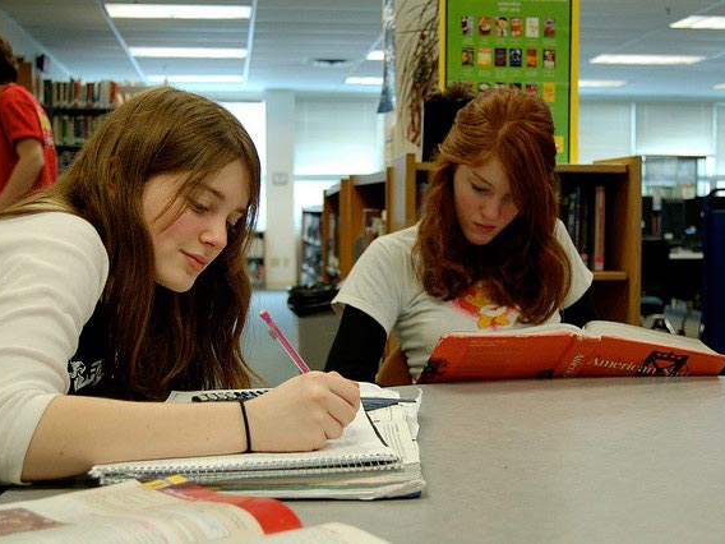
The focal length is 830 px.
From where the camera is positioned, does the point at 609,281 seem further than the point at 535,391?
Yes

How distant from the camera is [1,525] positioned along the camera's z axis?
0.52m

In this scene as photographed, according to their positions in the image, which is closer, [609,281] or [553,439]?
[553,439]

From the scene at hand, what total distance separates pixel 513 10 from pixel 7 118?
185 cm

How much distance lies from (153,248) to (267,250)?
1014 cm

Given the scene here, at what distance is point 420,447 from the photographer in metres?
0.87

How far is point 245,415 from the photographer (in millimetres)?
774

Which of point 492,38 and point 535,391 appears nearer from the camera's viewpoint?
point 535,391

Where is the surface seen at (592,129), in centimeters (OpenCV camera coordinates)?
(317, -196, 1132)

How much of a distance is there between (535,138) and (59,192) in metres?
0.92

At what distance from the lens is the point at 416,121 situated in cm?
241

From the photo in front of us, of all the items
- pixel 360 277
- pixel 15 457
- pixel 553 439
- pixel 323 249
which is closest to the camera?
pixel 15 457

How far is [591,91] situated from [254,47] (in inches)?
195

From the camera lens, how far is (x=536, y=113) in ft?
5.27

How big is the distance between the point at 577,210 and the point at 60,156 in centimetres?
554

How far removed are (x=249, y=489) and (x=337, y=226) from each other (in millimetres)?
3168

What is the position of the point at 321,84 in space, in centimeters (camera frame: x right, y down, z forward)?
(-53, -239, 1060)

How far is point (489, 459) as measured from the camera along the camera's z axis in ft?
2.67

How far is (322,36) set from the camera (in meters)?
7.57

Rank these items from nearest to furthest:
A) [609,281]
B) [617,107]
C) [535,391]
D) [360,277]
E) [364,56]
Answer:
[535,391] → [360,277] → [609,281] → [364,56] → [617,107]

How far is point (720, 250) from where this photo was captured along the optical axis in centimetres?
397

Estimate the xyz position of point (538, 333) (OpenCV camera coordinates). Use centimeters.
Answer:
(25, 9, 118)

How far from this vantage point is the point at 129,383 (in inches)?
42.9
